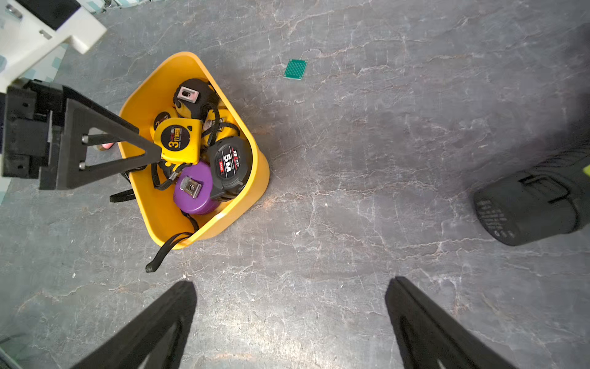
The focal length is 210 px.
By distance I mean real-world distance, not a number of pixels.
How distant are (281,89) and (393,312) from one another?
29.0cm

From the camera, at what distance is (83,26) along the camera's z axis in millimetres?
187

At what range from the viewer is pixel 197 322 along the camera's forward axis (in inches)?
10.66

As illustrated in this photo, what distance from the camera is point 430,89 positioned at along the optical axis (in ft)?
0.808

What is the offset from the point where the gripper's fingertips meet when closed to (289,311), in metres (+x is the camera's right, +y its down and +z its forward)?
(-0.002, 0.093, 0.145)

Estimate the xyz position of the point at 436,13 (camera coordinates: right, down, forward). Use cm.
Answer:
(18.7, -19.7, 26.4)

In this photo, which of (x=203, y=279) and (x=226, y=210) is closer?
(x=226, y=210)

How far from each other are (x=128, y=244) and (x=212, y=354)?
21.5 centimetres

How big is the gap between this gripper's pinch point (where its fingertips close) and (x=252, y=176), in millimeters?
144

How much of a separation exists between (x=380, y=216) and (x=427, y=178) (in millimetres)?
64

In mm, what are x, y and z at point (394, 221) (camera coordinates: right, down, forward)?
(114, 44, 227)

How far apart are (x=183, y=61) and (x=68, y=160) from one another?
8.04 inches

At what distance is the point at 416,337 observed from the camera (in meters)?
0.077

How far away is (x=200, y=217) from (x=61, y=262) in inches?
12.23

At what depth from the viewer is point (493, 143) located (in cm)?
21.5

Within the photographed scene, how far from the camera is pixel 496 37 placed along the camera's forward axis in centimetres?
23.6

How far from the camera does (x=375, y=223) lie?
0.762 ft

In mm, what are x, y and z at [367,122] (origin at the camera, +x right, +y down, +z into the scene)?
(97, -66, 261)

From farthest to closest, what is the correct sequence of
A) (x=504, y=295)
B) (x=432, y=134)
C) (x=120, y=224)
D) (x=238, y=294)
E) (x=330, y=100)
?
(x=120, y=224), (x=330, y=100), (x=238, y=294), (x=432, y=134), (x=504, y=295)

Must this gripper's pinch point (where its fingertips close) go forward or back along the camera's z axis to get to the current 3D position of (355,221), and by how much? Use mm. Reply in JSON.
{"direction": "forward", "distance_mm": 144}

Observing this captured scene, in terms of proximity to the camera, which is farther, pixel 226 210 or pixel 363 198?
pixel 363 198

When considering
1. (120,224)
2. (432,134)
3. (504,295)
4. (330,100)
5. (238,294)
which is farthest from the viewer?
(120,224)

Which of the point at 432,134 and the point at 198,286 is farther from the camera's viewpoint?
the point at 198,286

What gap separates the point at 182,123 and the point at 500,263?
15.35 inches

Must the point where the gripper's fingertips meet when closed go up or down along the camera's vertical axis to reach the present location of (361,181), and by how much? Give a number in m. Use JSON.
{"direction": "up", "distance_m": 0.047}

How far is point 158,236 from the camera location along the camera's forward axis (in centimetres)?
24.1

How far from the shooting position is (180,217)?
28.8cm
